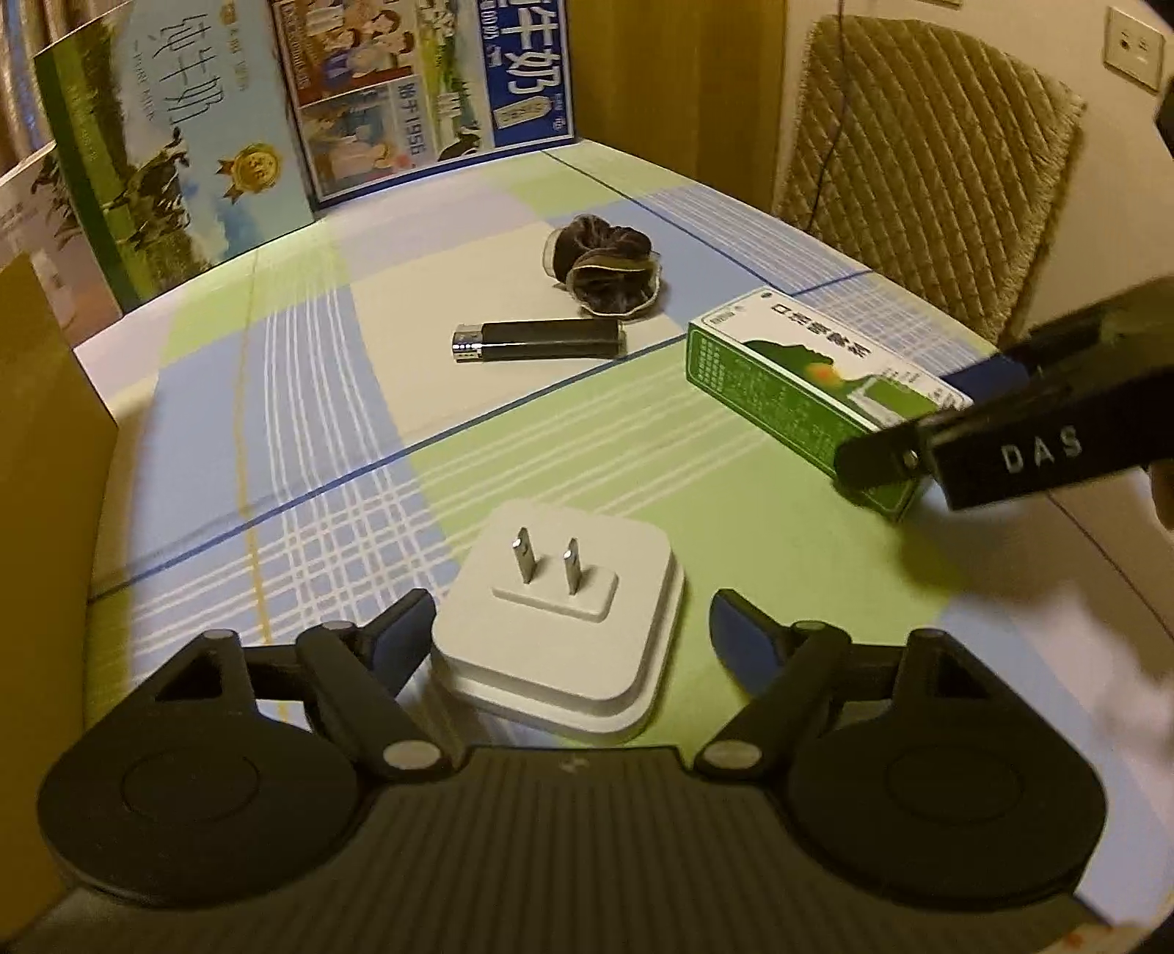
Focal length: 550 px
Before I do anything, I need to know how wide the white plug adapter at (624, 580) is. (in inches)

2.4 inches, roughly.

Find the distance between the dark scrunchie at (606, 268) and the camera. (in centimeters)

It's 25.8 centimeters away.

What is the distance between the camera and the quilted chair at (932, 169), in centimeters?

It's 52.4 centimeters away.

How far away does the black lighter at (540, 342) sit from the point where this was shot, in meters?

It's roughly 0.251 meters from the lens.

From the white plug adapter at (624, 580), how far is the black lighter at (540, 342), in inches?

Roughly 5.7 inches in a straight line.

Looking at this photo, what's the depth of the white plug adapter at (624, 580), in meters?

The depth is 0.139 meters.

